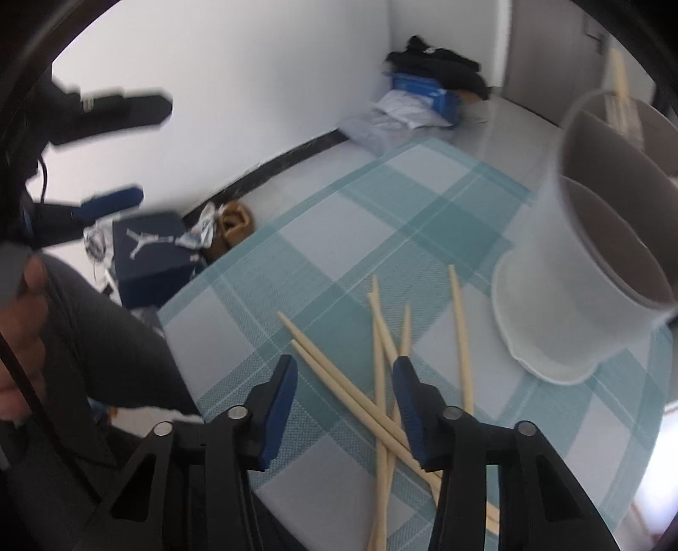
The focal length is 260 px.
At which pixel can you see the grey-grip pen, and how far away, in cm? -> This image doesn't seem to have a grey-grip pen in it.
The white utensil holder located at (564, 322) is how far from the camera? A rough figure will do. -> About 10 cm from the camera.
Work out whether the point at (382, 132) or the point at (365, 477) is the more distant one. -> The point at (382, 132) is deeper.
Give me the depth of the point at (465, 210). A rough figure will do. -> Maybe 21 cm.
